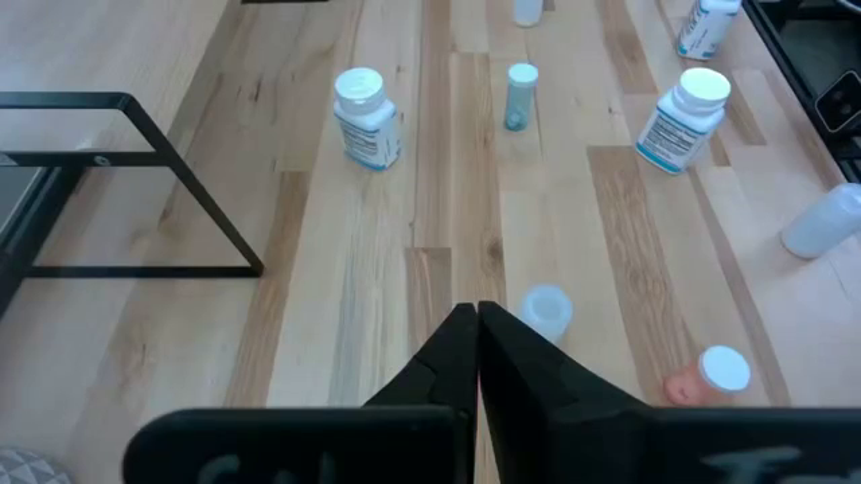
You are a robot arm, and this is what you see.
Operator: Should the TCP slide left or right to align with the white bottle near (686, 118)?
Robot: Right.
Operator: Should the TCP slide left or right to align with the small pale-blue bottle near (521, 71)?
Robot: Right.
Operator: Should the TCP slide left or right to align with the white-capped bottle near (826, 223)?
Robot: Right.
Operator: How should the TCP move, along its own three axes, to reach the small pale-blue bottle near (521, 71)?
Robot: 6.6 cm right, 7.0 cm up, 32.2 cm forward.
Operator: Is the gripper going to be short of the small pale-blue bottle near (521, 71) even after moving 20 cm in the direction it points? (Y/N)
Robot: Y.
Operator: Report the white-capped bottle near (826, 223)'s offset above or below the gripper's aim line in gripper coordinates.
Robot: 4.0 cm down.
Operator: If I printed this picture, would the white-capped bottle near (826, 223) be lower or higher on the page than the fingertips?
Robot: Higher.
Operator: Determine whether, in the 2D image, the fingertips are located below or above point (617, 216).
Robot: Below.
